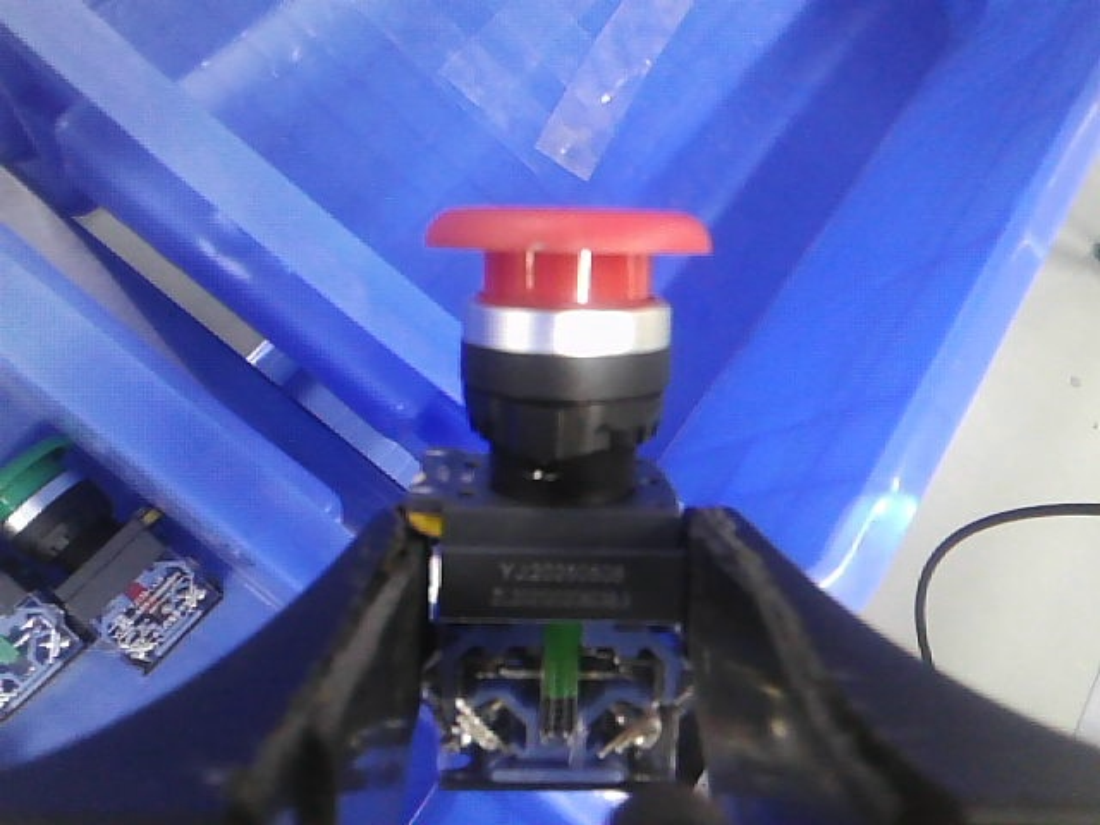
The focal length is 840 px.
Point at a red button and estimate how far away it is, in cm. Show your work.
Position in the image: (552, 258)
Opposite edges: (568, 208), (568, 305)
Size in pixels = 305 − 208 = 97 px
True size ≈ 1.2 cm
Depth = focal length × true size / size in pixels = 840 × 1.2 / 97 = 10.4 cm
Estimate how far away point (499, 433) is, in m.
0.109
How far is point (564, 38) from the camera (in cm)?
41.4
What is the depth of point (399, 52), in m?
0.382
